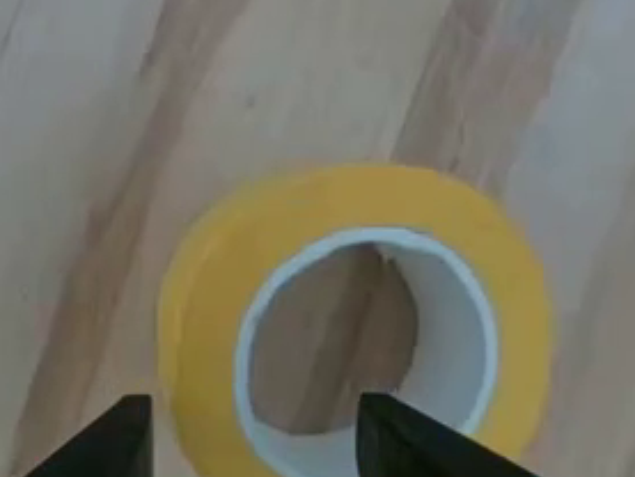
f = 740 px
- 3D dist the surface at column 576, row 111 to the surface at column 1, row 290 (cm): 11.0
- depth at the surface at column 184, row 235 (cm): 12.9
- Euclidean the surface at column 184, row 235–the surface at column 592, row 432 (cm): 9.1
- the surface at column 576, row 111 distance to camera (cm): 15.0
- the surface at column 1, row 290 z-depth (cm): 12.0
